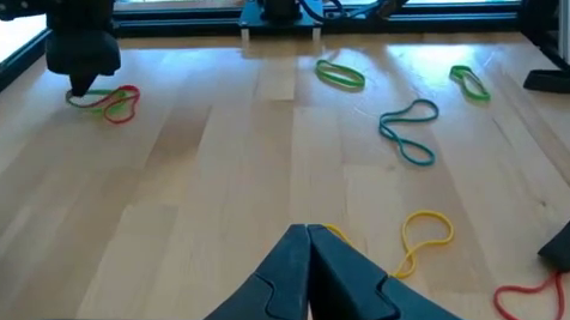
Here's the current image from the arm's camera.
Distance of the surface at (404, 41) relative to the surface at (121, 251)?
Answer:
Best guess: 47.6 cm.
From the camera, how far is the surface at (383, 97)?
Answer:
I'd estimate 45.6 cm.
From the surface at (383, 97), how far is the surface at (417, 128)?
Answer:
Looks like 6.7 cm.
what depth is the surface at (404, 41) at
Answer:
About 57.3 cm from the camera.
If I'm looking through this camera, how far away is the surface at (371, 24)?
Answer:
It's 59.3 cm away.
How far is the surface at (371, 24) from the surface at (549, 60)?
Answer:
I'd say 23.3 cm.
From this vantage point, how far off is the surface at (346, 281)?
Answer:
Close to 7.2 cm.
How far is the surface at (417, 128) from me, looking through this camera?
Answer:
I'd say 40.7 cm.
